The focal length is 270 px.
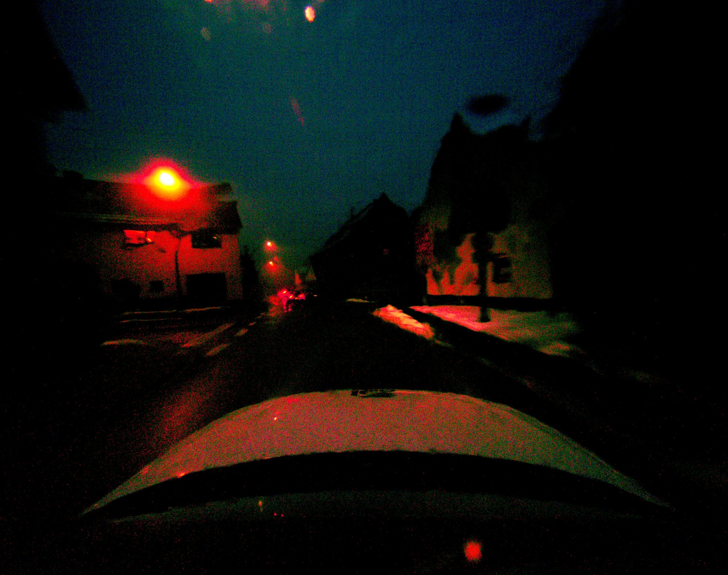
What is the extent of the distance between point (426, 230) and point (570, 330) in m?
9.32

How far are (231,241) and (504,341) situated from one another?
2000 centimetres

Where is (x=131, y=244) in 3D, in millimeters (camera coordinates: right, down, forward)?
(-15499, -2657, 17780)

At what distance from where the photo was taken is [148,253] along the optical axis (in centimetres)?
1813

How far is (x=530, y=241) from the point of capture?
1123 centimetres

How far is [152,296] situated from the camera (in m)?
18.2

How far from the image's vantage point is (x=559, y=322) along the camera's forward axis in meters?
8.17

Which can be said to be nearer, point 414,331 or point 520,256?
point 414,331

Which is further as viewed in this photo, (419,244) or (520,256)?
(419,244)

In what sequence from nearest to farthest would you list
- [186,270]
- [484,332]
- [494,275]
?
[484,332] → [494,275] → [186,270]

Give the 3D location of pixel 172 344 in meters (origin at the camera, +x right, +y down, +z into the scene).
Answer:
(-5.92, 1.74, 8.20)

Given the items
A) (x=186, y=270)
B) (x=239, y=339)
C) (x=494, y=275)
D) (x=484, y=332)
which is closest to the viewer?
(x=484, y=332)

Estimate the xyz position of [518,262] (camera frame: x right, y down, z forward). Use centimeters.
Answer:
(645, -99, 1178)

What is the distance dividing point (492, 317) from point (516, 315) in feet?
3.06

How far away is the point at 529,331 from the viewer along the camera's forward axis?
7423 mm

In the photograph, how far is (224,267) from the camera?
2028cm

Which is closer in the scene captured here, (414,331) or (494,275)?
(414,331)

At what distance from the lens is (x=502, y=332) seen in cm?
765

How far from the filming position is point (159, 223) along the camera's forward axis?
18.0 meters

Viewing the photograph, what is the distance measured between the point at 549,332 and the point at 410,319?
15.7 ft

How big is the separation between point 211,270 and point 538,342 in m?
20.7

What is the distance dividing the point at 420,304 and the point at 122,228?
19.6m

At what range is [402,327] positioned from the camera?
9.91 meters
